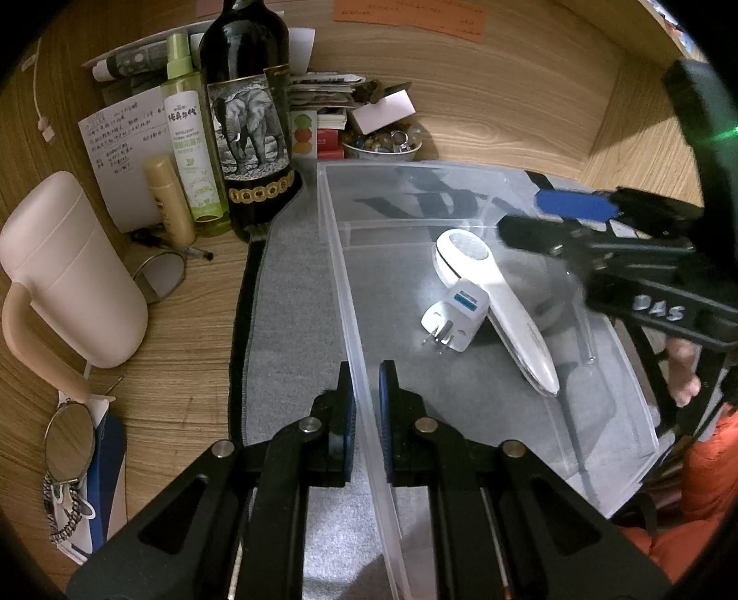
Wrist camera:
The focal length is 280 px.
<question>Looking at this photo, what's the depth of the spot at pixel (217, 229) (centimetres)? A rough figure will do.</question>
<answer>26</answer>
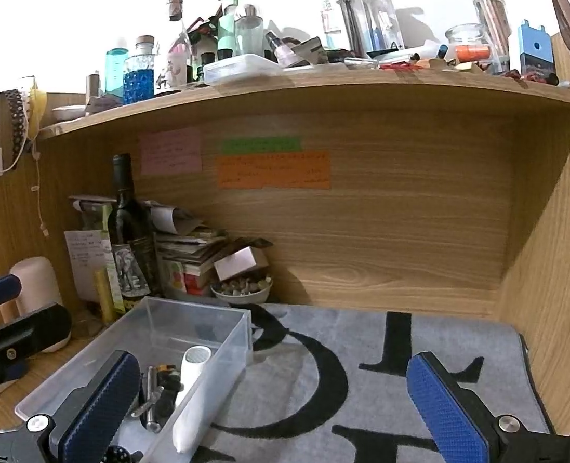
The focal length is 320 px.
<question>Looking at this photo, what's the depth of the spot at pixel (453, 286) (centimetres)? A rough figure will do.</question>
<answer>51</answer>
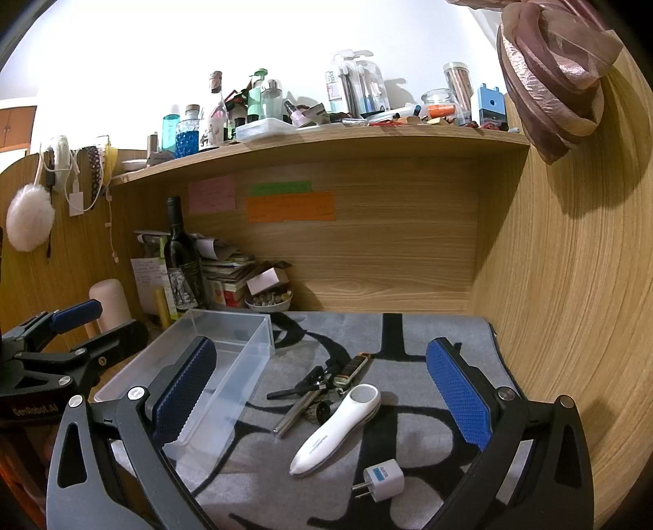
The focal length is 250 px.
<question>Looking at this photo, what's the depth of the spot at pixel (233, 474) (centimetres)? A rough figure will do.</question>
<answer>19</answer>
